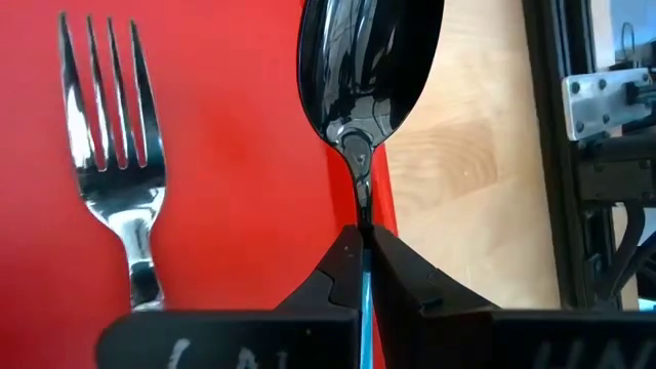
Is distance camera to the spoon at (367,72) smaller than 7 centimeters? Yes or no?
No.

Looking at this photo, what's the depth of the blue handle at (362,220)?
Around 10.2 centimeters.

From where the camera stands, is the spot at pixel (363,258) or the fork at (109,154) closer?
The spot at pixel (363,258).

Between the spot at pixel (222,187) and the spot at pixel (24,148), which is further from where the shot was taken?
The spot at pixel (222,187).

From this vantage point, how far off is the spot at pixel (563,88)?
Around 25.8 centimeters.

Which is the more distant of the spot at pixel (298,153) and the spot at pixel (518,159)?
The spot at pixel (518,159).

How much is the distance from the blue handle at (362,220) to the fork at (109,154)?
Around 8.7 centimeters.

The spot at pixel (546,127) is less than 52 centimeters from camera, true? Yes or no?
Yes.

